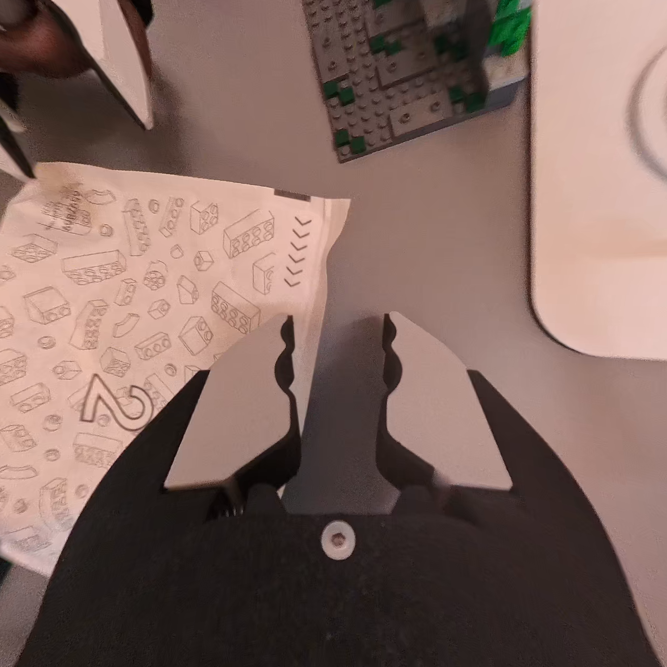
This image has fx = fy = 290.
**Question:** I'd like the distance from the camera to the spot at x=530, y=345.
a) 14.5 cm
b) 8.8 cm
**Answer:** a) 14.5 cm

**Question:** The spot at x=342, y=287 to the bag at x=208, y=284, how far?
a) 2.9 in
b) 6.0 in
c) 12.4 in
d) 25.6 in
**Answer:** a) 2.9 in

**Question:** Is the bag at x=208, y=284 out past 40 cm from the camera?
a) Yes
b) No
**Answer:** b) No

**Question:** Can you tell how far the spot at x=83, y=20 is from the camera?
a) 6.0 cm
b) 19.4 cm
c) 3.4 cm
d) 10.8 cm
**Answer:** d) 10.8 cm

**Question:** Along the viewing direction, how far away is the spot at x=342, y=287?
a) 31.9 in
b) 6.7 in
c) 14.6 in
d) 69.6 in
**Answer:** b) 6.7 in

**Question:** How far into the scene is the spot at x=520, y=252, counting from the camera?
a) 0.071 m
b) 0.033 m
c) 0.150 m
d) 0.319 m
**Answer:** c) 0.150 m

